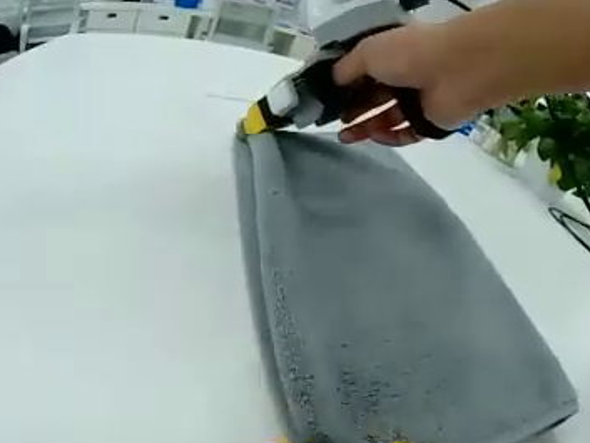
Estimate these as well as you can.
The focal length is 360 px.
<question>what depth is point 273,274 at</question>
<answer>Approx. 7.0 inches.</answer>
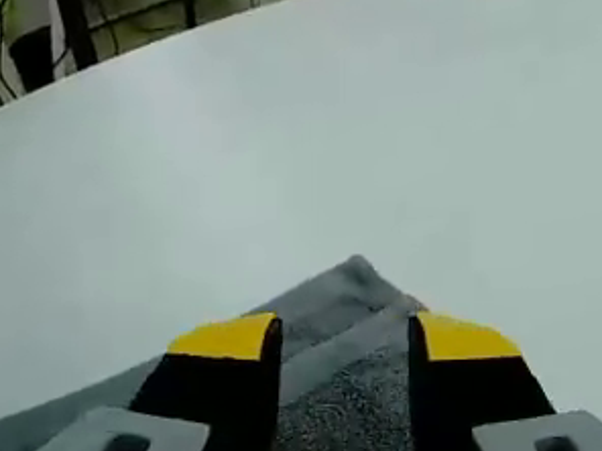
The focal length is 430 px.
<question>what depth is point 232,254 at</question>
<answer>Approx. 8.3 inches.</answer>
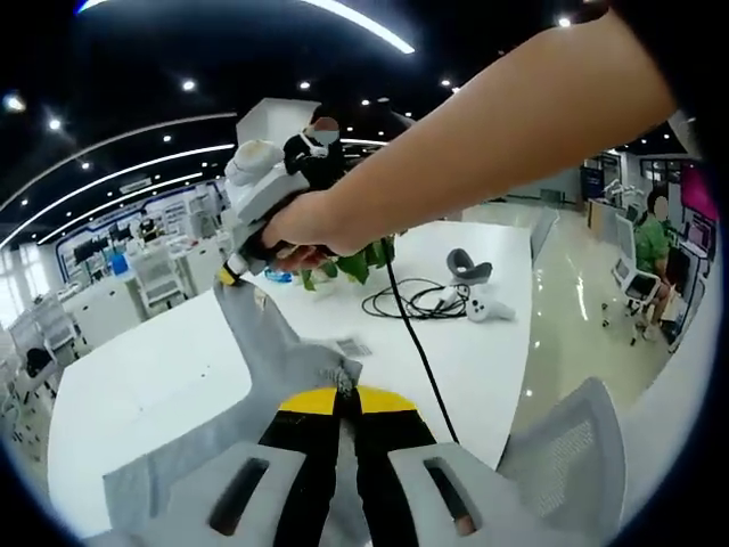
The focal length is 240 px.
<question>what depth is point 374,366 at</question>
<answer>Approx. 18.6 inches.</answer>
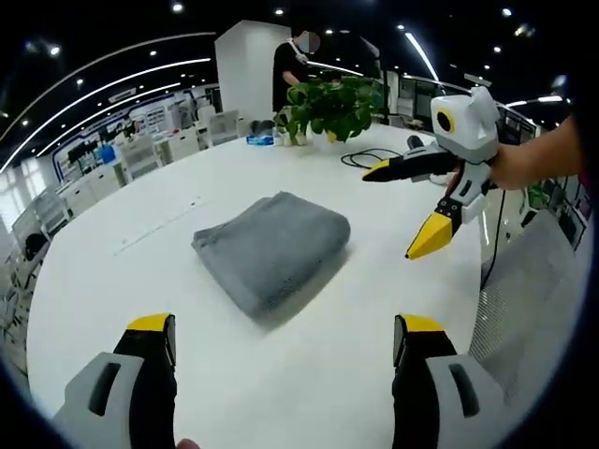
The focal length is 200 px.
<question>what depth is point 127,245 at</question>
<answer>Approx. 13.1 inches.</answer>
